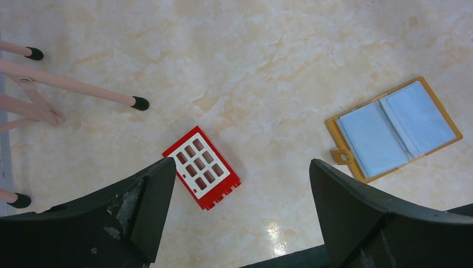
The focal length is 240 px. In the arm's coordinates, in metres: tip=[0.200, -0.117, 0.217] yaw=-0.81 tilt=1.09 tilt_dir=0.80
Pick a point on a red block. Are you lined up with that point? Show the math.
Red block: pixel (207, 176)
Spot straight below the gripper: (249, 178)
Offset right in the image: about -0.055 m
Offset up in the image: about 0.001 m
Image right, in the arm's axes = (cos(yaw), sin(yaw)) = (cos(-0.81), sin(-0.81)) = (0.689, -0.724)
Image up, in the arm's axes = (-sin(yaw), cos(yaw)) = (0.724, 0.689)
Move = offset right * image right + offset up * image up = -0.055 * (0.689, -0.724) + 0.001 * (0.724, 0.689) = (-0.037, 0.041) m
New position = tip + move = (0.200, -0.117) + (-0.037, 0.041) = (0.163, -0.076) m
Distance to move = sqrt((-0.037)^2 + 0.041^2) = 0.055 m
Lined up (within 0.02 m)? 0.055 >= 0.02, so no
